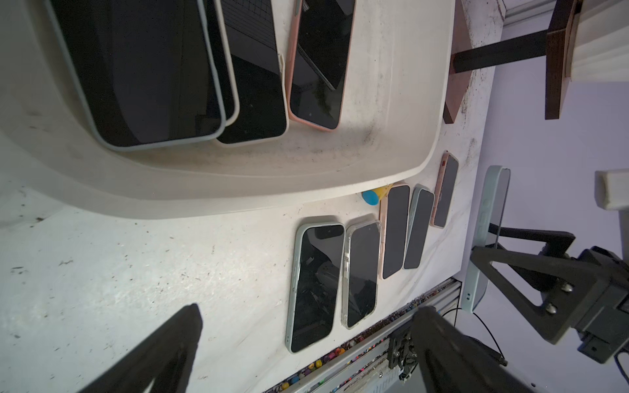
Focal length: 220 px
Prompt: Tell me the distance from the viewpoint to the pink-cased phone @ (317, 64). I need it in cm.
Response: 23.3 cm

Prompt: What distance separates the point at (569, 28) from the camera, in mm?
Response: 264 mm

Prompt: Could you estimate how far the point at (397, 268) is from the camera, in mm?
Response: 403 mm

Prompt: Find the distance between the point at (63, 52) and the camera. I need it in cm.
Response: 12.2 cm

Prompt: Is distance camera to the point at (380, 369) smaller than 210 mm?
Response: no

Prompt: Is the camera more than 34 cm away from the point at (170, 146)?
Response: no

